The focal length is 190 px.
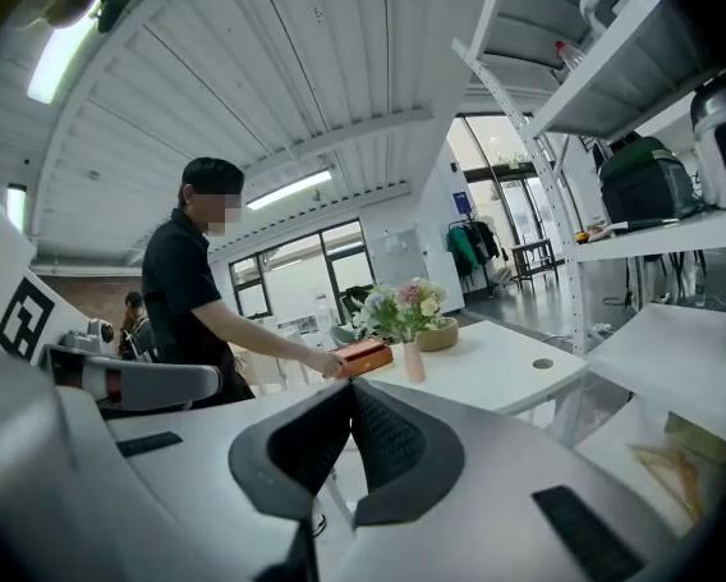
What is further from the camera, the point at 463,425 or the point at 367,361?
the point at 367,361

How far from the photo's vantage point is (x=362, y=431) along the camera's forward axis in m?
0.093

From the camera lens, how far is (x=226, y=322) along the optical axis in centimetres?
46.0

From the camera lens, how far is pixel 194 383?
11.0 centimetres

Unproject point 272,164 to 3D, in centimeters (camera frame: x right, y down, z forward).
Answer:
(-106.1, -150.8, 189.1)

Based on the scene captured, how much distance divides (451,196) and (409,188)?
0.916 metres

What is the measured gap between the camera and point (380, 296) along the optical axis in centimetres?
54.7

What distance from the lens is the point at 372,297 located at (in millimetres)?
553

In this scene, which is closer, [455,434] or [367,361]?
[455,434]

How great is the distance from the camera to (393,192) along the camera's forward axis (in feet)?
11.957

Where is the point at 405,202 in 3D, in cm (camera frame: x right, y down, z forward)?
(90.0, -181.1, 372.4)

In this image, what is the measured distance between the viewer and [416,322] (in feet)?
1.662

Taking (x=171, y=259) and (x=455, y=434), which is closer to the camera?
(x=455, y=434)

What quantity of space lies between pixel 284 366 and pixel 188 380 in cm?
204.1

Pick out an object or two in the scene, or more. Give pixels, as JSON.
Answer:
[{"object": "vase", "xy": [414, 363]}]

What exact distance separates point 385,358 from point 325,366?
0.258 meters

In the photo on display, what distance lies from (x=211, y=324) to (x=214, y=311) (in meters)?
0.036

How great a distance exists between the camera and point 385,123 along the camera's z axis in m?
1.772
